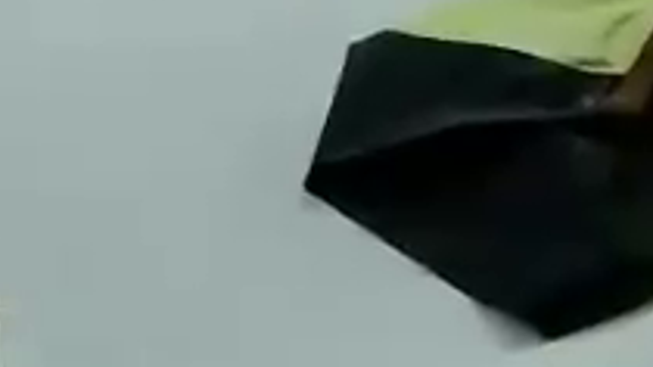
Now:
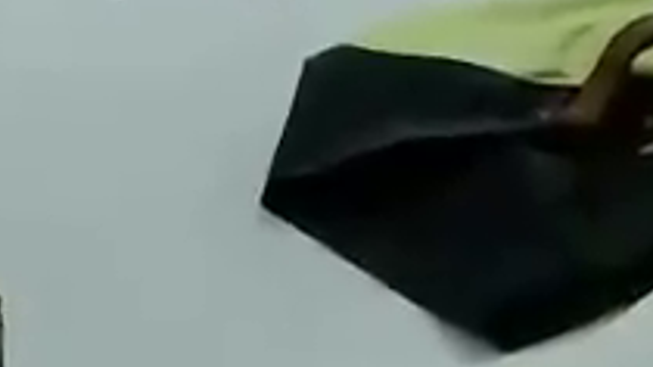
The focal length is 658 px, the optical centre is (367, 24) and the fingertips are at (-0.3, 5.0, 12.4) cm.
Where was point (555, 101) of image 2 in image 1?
[599, 89]
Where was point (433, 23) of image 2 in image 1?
[477, 10]
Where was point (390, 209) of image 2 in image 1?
[434, 195]
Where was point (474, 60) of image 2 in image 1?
[518, 47]
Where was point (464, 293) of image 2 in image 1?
[507, 280]
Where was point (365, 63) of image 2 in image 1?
[410, 49]
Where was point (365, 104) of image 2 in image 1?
[410, 89]
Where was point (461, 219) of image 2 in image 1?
[504, 206]
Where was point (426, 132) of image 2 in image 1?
[472, 118]
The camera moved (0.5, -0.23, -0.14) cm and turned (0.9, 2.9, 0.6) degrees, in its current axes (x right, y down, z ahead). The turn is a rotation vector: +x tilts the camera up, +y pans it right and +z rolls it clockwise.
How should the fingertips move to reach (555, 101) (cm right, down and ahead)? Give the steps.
In image 1: (599, 89)
Lens distortion: small
Corrected for the turn = (599, 89) rotated by (-0.9, -2.9, -0.6) degrees = (563, 96)
Shift in x = 563 - 555 = 8 px, too small to triangulate
Estimated depth: about 29.1 cm
Right of the camera: about 8.6 cm
Down from the camera: about 3.5 cm
From the fingertips = (right, down, depth) - fingertips = (8.6, 3.5, 29.1) - (-0.3, 5.0, 12.4) = (8.9, -1.5, 16.7) cm
Between the fingers? no
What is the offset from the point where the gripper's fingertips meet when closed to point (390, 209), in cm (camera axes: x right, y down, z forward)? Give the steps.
In image 1: (434, 195)
Lens distortion: too large to triangulate
Estimated depth: about 26.3 cm
Right of the camera: about 0.9 cm
Down from the camera: about 7.6 cm
From the fingertips = (right, down, depth) - fingertips = (0.9, 7.6, 26.3) - (-0.3, 5.0, 12.4) = (1.2, 2.6, 13.9) cm
Between the fingers? no
